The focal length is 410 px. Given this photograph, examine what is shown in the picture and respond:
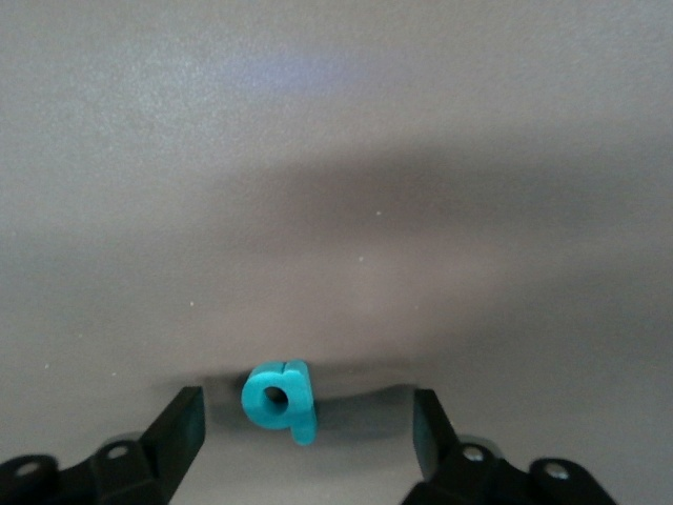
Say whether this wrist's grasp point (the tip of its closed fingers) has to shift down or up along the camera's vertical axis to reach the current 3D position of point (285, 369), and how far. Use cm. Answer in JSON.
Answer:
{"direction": "up", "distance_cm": 1.9}

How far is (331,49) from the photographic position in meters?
0.123

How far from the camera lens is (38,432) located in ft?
0.526

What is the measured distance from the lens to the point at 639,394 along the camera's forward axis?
0.152m

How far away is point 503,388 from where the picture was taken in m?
0.152

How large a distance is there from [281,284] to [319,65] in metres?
0.072

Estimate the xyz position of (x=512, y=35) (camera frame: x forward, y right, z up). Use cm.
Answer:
(12.1, 5.2, 6.6)

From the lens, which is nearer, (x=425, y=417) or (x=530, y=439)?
(x=425, y=417)

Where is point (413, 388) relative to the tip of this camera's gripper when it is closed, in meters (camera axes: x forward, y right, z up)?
(-0.011, 0.039, 0.009)

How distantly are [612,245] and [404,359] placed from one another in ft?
0.268

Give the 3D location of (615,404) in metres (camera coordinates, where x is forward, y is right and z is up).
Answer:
(0.153, 0.105, -0.057)

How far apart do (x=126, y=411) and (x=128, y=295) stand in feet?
0.161

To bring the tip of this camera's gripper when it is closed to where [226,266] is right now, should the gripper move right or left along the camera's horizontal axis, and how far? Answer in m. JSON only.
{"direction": "left", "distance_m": 0.028}

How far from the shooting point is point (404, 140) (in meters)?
0.130

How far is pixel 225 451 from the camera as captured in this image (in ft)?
0.529

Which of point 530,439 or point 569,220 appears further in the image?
point 530,439

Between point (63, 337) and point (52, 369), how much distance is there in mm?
15

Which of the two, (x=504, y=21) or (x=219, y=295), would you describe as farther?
(x=219, y=295)

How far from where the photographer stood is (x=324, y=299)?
0.473 ft

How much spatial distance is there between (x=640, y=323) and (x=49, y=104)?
0.703ft

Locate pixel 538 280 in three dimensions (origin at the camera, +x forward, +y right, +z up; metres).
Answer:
(0.141, 0.070, -0.009)

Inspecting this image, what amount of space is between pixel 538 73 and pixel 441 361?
0.101 metres

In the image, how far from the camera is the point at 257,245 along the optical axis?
0.140 meters

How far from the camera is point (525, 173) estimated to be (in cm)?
13.2

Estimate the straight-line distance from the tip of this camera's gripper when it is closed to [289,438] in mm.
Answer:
16
